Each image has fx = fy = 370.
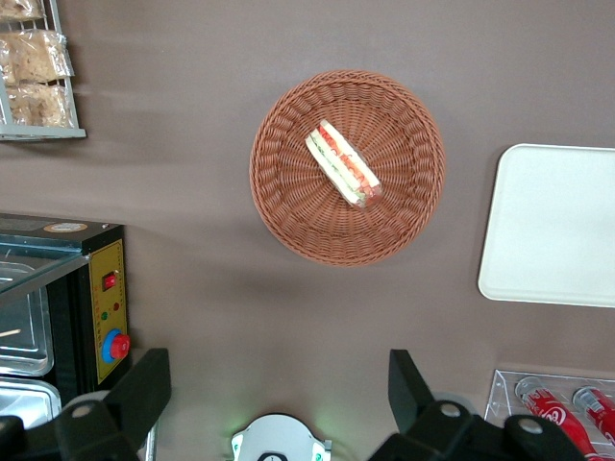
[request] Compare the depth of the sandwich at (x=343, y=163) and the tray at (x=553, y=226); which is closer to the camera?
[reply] The sandwich.
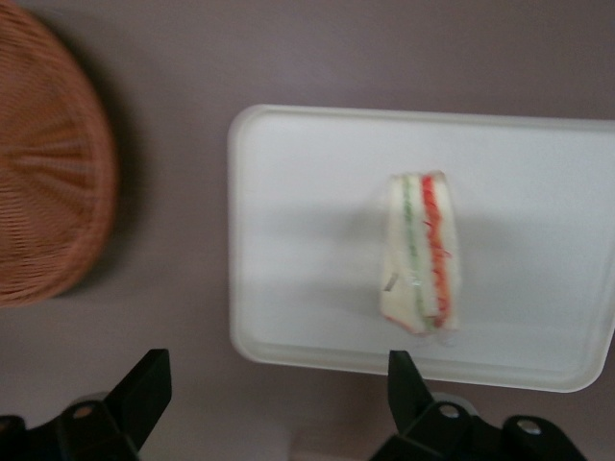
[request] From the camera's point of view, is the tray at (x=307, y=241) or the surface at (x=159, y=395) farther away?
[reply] The tray at (x=307, y=241).
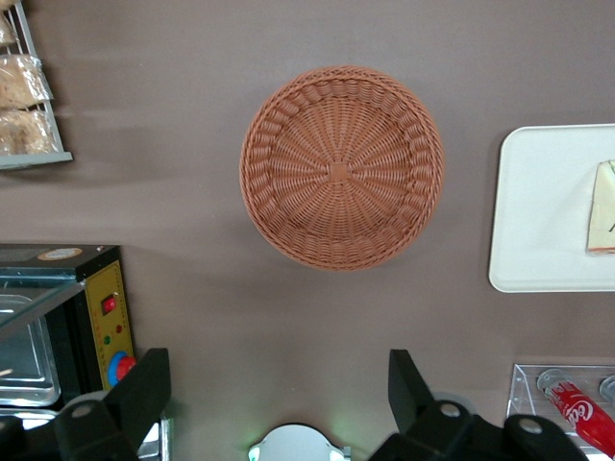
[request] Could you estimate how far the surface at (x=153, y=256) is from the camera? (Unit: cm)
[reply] 65.0 centimetres.
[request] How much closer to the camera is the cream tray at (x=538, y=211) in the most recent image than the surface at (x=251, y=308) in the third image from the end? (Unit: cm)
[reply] 10.3 centimetres.
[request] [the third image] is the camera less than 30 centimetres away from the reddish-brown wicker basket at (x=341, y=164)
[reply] No.
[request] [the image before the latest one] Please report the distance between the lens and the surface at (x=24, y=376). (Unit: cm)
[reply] 45.8 centimetres.
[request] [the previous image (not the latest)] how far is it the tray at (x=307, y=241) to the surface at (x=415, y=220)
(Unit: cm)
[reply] 10.6 centimetres.
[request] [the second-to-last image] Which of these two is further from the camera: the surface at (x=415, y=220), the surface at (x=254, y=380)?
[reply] The surface at (x=254, y=380).
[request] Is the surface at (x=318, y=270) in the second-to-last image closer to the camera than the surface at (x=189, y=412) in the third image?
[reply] Yes.
